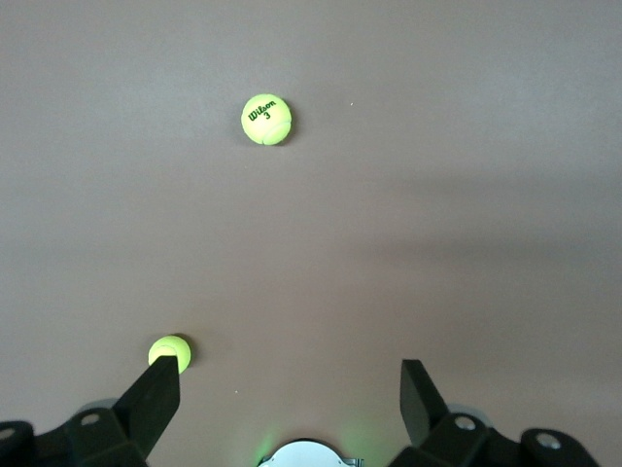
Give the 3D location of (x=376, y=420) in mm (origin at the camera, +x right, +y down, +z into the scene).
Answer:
(114, 334, 685)

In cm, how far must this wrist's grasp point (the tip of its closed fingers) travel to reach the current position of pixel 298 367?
52.7

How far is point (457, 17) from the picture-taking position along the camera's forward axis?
513 mm

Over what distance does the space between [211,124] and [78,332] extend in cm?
44.4

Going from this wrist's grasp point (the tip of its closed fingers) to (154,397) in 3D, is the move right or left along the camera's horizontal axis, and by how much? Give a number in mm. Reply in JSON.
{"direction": "left", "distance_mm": 45}

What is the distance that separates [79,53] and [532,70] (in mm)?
653

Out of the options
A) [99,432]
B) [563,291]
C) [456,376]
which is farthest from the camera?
[456,376]

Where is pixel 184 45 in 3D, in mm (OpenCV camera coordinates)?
(-187, -277, 538)

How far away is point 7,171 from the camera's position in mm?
598

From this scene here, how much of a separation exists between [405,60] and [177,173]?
1.243ft

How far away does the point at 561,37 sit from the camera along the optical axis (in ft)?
1.685

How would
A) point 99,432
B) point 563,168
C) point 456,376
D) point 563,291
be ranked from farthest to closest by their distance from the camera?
1. point 456,376
2. point 563,291
3. point 563,168
4. point 99,432

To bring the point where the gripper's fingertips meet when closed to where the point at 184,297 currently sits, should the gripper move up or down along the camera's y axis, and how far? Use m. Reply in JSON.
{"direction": "down", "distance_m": 0.039}

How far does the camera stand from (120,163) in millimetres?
587

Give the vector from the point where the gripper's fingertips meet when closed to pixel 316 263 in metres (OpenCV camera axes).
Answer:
(0.014, -0.021, 0.449)

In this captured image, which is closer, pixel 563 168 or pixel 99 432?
pixel 99 432

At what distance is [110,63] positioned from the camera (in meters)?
0.549

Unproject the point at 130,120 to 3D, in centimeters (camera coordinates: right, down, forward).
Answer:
(-27.9, -17.9, 56.9)

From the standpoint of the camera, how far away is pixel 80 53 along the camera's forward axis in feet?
1.797

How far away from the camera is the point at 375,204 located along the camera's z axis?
1.917 ft

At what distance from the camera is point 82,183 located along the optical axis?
59.7cm

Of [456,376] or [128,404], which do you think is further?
[456,376]

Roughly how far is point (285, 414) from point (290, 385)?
0.064 m

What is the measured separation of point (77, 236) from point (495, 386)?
0.759 metres

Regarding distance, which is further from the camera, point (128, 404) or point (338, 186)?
point (338, 186)

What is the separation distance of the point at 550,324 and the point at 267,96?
57.7 cm

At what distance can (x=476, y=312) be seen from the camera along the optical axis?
0.622 meters
